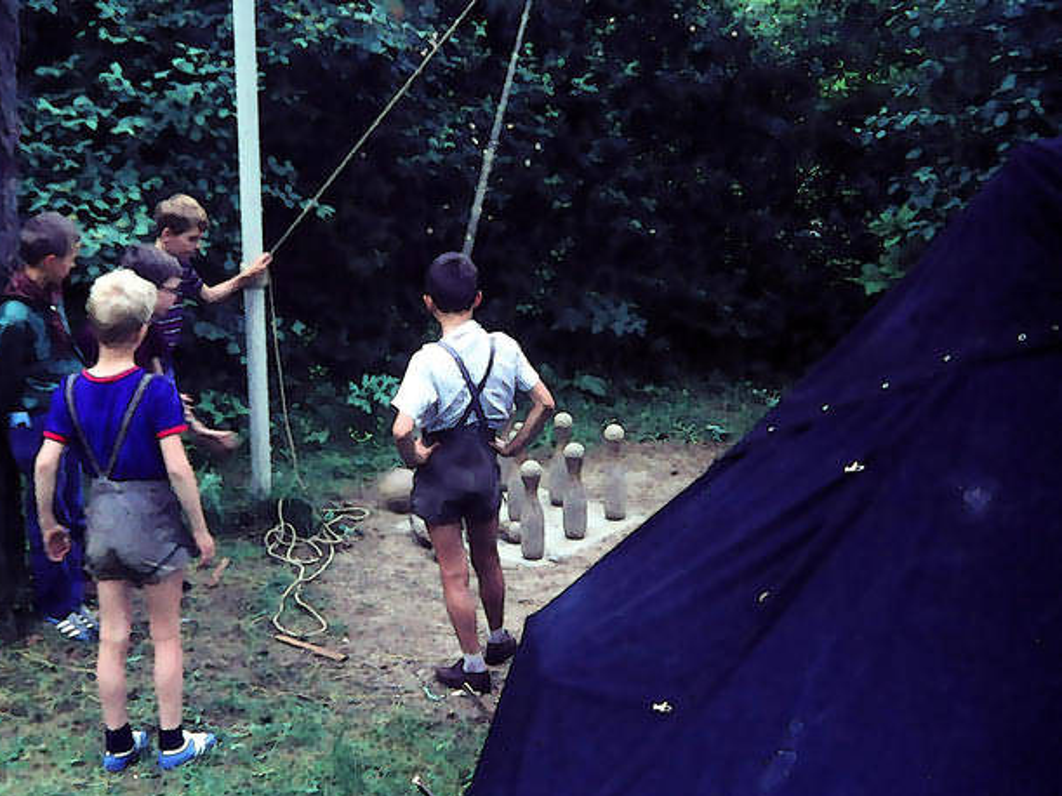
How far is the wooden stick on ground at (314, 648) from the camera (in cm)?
502.0
